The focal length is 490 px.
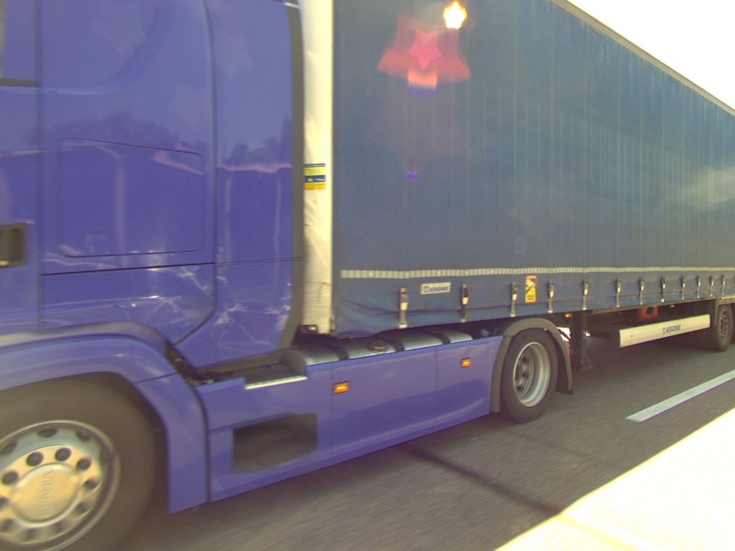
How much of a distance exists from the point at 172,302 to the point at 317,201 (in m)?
1.04

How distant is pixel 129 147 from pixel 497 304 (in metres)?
2.97

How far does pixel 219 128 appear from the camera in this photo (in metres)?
2.76

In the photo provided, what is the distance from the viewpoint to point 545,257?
4.56 meters

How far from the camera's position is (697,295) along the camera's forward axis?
7.03m

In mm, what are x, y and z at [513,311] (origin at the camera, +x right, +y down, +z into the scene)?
(1299, 313, 4325)

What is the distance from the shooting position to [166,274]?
8.62ft

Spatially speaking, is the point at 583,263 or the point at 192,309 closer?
the point at 192,309

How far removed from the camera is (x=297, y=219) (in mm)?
3089

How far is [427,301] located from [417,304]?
101 millimetres

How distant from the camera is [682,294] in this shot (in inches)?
259

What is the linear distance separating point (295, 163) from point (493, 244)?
73.1 inches

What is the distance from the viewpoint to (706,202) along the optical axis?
23.2 ft

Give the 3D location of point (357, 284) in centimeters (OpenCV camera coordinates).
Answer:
(-7, 6, 332)

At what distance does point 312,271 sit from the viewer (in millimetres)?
3183

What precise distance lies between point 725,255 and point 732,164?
5.05 feet

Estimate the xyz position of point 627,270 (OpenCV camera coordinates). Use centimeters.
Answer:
(305, -6, 561)

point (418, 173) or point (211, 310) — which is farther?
point (418, 173)

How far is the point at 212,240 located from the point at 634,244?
5.01 m

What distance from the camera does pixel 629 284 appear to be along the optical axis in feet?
18.5

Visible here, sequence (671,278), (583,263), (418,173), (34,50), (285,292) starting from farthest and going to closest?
(671,278) → (583,263) → (418,173) → (285,292) → (34,50)

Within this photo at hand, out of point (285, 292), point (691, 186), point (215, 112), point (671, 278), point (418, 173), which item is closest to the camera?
point (215, 112)

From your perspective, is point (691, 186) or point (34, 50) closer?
point (34, 50)
